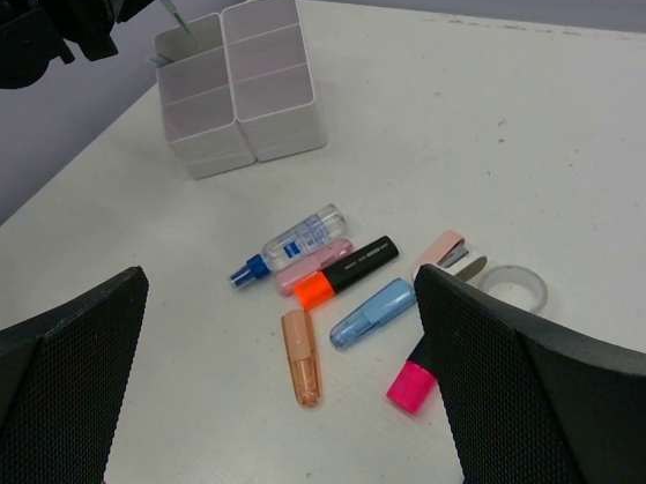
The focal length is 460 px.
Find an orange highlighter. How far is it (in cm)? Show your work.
Position in the image: (295, 322)
Edge pixels: (294, 311), (311, 405)
Apparent size = √((311 − 294)² + (405 − 311)²) = 96 px
Physical size ≈ 8.3 cm
Distance = focal length × physical size ÷ apparent size = 460 × 8.3 ÷ 96 = 39.8 cm
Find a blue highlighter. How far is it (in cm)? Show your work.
Position in the image: (387, 304)
Edge pixels: (363, 303), (380, 326)
Apparent size = √((380 − 363)² + (326 − 303)²) = 29 px
Physical size ≈ 2.4 cm
Distance = focal length × physical size ÷ apparent size = 460 × 2.4 ÷ 29 = 38.1 cm
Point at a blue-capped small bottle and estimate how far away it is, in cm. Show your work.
Position in the image: (326, 224)
Edge pixels: (233, 283), (342, 215)
Apparent size = √((342 − 233)² + (283 − 215)²) = 128 px
Physical size ≈ 12.9 cm
Distance = focal length × physical size ÷ apparent size = 460 × 12.9 ÷ 128 = 46.4 cm
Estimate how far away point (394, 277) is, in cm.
42.3
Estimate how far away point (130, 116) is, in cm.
74.9
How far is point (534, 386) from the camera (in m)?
0.079
